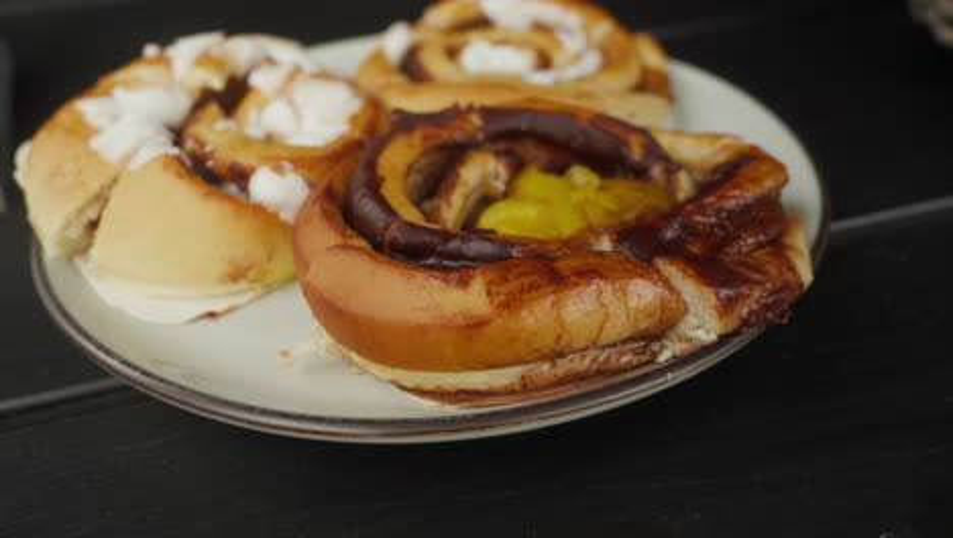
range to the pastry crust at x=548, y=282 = 426mm
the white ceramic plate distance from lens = 444mm
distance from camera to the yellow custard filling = 473mm
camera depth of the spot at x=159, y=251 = 495mm
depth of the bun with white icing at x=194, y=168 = 519mm
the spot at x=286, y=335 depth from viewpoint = 475mm
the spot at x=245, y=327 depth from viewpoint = 481mm
